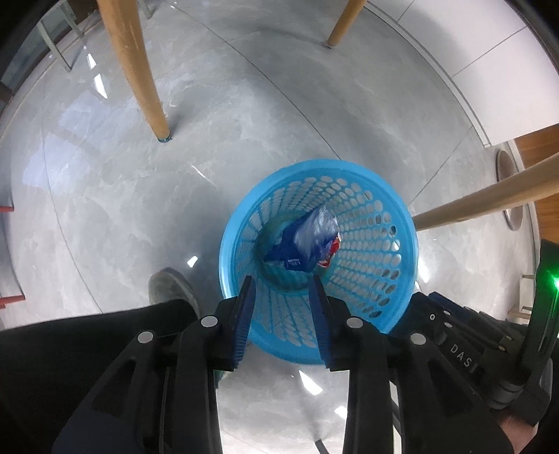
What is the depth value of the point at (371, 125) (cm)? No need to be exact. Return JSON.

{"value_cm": 55}

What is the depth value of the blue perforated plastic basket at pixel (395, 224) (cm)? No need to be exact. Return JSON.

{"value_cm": 29}

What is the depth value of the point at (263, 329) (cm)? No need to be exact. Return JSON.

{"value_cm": 26}

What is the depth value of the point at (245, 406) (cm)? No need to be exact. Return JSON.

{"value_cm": 47}

